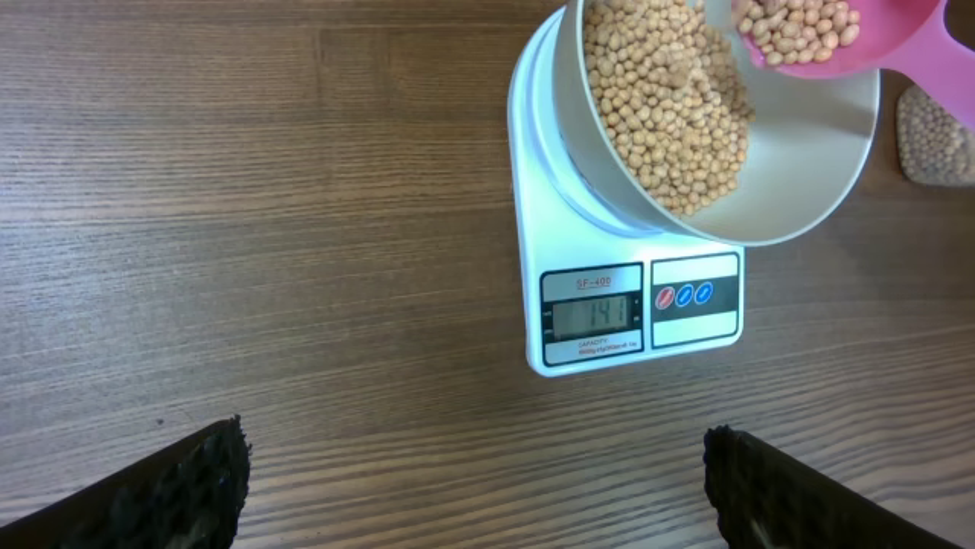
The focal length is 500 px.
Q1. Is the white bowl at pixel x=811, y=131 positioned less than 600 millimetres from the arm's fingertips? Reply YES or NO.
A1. YES.

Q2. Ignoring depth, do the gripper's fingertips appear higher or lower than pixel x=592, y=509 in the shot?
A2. In the shot, the gripper's fingertips appear higher than pixel x=592, y=509.

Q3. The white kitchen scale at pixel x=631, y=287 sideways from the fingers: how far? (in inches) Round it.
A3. 3 inches to the right.

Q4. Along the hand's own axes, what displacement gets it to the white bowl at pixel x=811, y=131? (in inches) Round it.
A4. 7 inches to the right, 1 inch up, 8 inches forward.

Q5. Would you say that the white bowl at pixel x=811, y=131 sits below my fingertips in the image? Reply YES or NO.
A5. NO.

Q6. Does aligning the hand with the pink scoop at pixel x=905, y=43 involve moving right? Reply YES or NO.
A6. YES.

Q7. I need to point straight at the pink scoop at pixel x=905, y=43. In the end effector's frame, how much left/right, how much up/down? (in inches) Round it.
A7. 6 inches to the right, 3 inches up.

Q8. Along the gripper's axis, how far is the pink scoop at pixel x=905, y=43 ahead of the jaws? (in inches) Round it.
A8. 5 inches.

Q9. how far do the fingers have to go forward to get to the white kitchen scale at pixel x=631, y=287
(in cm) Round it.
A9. 19 centimetres.

